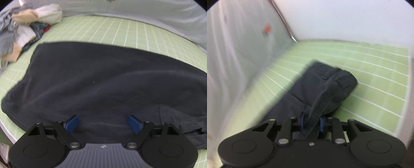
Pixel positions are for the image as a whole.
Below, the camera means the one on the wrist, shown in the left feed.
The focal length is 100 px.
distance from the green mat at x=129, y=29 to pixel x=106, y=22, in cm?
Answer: 12.4 cm
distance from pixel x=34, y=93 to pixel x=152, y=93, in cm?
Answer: 25.0 cm
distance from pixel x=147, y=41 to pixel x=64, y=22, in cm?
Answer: 44.8 cm
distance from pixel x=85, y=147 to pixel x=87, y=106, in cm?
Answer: 10.3 cm
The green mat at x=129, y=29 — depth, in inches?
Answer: 12.7 in
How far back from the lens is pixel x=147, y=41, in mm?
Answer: 282 mm
